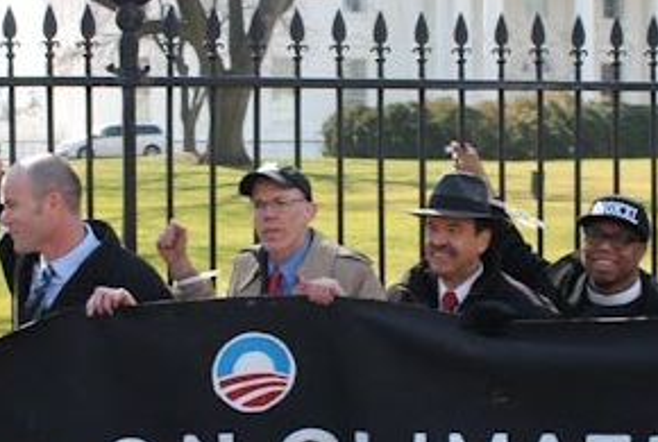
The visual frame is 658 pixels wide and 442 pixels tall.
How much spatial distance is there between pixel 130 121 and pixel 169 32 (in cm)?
40

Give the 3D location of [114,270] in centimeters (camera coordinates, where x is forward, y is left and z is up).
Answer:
(600, 73, -17)

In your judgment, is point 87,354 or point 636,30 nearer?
point 87,354

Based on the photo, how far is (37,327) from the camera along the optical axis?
549 cm

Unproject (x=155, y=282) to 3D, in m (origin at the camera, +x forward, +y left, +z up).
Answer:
(6.04, 0.59, -0.21)

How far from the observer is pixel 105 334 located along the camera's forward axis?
18.2 feet

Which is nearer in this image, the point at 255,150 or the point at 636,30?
the point at 255,150

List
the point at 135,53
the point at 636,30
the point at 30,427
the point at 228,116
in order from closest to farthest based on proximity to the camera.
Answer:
the point at 30,427 → the point at 135,53 → the point at 228,116 → the point at 636,30

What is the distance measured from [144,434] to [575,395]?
4.51 ft

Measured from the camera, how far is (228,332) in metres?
5.58

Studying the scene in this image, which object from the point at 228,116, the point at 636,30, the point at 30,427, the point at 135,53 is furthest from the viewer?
the point at 636,30

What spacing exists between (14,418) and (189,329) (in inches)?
24.0

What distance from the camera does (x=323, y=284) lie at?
5563mm

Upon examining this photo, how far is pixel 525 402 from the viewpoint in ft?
18.5

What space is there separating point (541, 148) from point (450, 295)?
1.55m

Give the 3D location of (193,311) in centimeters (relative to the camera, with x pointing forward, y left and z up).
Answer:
(556, 43, -29)

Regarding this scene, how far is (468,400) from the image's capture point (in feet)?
18.4

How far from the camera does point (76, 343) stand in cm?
553

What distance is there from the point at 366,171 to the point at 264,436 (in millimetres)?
18310

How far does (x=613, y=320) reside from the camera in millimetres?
5661

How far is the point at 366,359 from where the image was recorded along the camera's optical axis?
18.4 feet

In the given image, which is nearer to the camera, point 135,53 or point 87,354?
point 87,354

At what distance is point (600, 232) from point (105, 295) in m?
1.87
